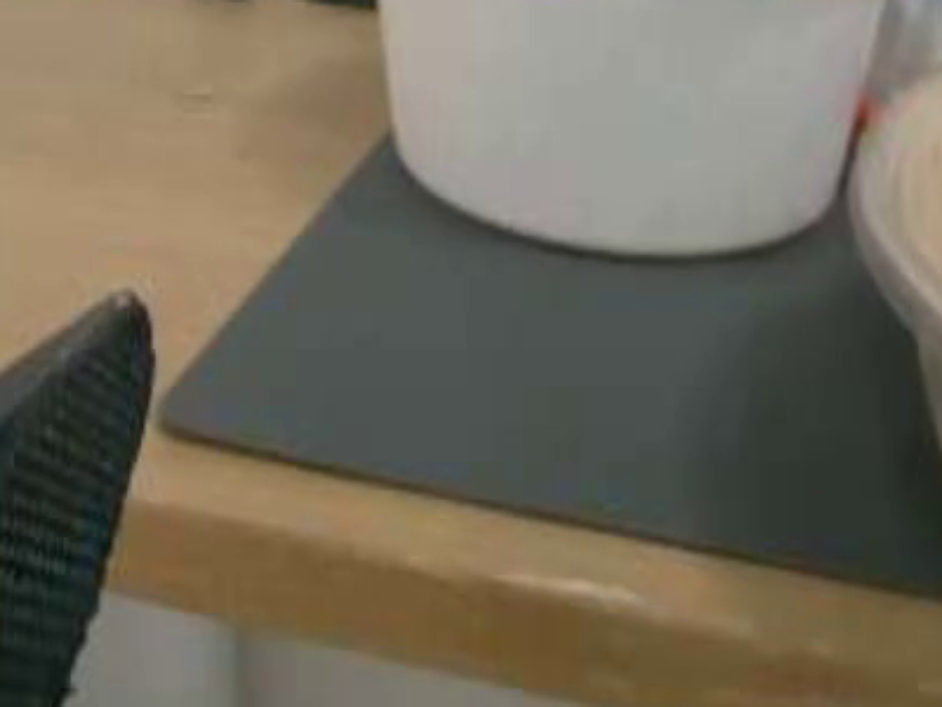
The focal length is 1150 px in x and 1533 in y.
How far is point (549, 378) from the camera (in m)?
0.35
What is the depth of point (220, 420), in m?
0.32
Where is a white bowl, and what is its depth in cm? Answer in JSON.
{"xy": [629, 34], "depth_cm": 38.6}
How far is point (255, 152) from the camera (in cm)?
49.7
